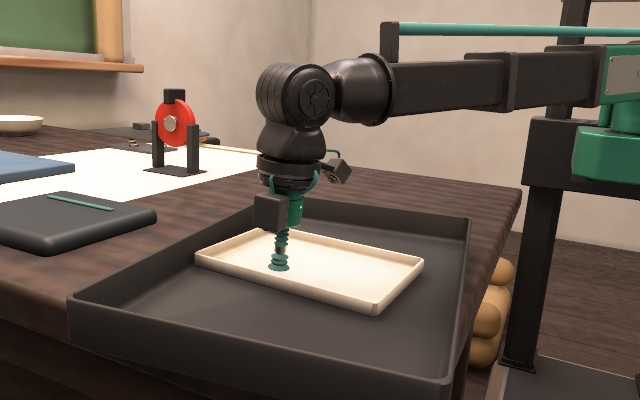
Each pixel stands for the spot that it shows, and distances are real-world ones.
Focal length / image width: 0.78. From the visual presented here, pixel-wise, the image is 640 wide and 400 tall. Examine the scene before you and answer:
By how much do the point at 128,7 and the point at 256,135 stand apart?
1.42 meters

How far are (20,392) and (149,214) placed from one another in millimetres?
1196

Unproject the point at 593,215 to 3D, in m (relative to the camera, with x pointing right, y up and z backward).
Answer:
(1.865, -0.106, -3.439)

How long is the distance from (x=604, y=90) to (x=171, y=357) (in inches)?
29.64

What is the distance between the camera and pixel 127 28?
90.46 inches

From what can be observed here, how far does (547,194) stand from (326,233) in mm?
777

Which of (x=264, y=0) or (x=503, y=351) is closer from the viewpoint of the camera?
(x=503, y=351)

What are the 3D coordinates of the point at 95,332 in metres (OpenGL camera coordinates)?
(-0.185, -0.109, -0.416)

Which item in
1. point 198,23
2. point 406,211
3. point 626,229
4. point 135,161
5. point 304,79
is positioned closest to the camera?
point 304,79

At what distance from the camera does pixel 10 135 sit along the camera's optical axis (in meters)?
1.58

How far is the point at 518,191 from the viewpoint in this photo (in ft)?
3.95

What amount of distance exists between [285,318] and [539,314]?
1096 millimetres

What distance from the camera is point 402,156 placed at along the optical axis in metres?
3.94

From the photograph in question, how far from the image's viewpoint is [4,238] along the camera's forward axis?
649 millimetres

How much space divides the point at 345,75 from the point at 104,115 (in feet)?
6.99

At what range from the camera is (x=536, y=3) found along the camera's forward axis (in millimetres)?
3347

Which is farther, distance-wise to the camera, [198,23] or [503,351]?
[198,23]

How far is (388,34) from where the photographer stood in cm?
57.5

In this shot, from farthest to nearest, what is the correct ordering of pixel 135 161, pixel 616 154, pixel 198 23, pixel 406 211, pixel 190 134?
pixel 198 23 → pixel 135 161 → pixel 190 134 → pixel 616 154 → pixel 406 211

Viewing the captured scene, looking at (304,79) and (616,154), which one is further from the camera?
(616,154)

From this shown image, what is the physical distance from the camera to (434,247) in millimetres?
734

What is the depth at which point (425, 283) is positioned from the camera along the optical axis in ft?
1.97

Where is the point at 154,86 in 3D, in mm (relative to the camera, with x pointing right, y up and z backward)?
(-861, 591, -2625)
